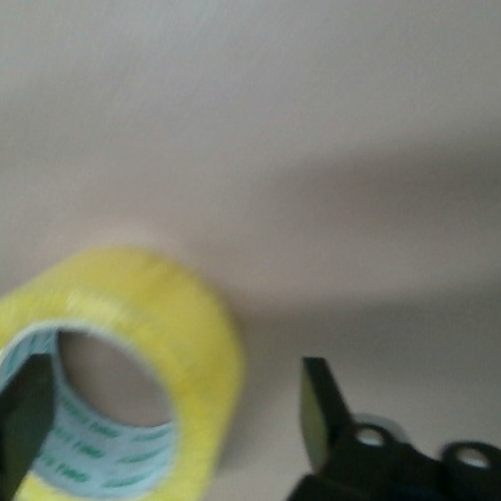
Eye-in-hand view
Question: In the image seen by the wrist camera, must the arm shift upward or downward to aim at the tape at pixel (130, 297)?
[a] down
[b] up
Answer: b

